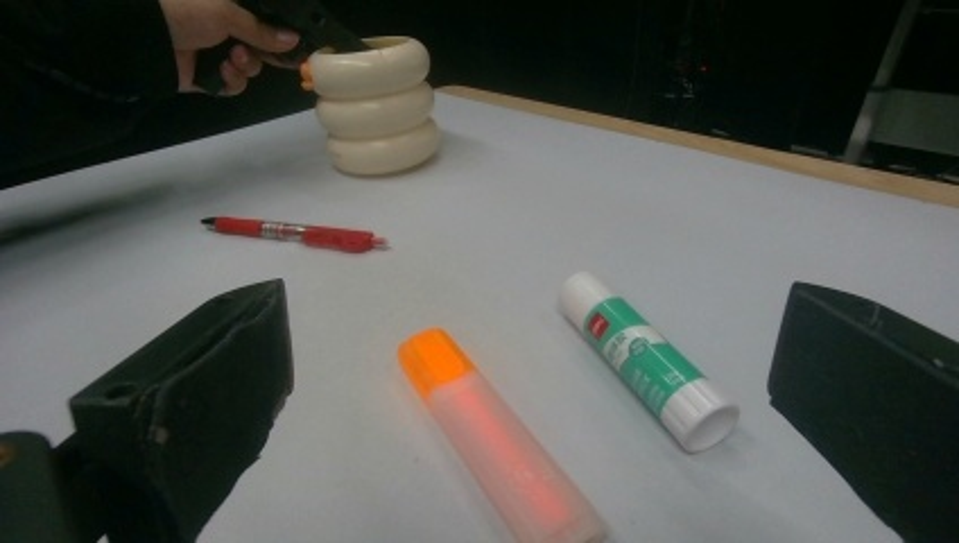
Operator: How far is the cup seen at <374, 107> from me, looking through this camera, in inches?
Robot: About 15.5 in.
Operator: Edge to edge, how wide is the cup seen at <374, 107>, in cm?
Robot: About 9.6 cm.
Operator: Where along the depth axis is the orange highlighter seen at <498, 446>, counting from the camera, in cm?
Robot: It's about 17.8 cm away.
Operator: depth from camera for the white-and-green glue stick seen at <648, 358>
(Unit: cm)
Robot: Its depth is about 20.1 cm.
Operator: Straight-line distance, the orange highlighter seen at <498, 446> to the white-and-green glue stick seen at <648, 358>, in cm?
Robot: I'd say 7.2 cm.
